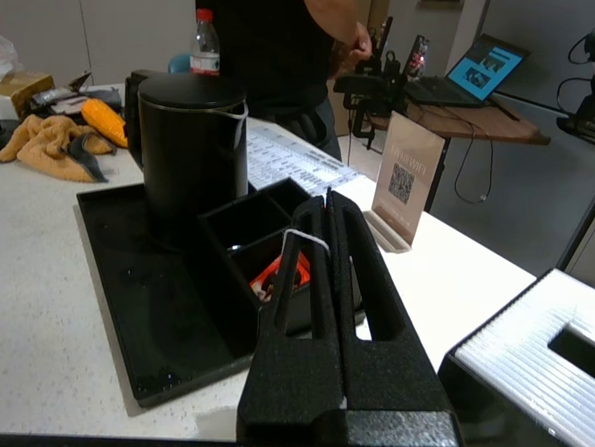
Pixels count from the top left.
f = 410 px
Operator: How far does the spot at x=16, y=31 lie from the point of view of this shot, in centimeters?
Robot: ~158.0 centimeters.
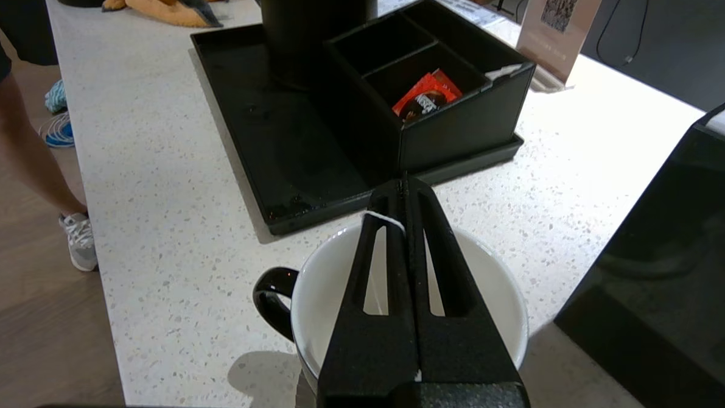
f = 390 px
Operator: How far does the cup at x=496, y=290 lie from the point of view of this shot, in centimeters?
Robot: ~15.2 centimeters.
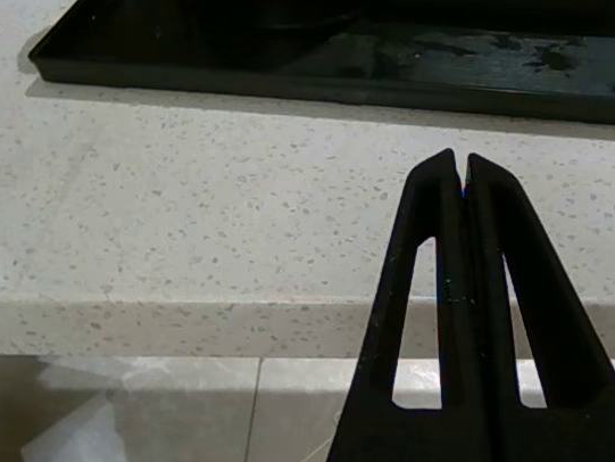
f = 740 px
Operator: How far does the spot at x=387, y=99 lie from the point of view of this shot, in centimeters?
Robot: ~40.1 centimeters.
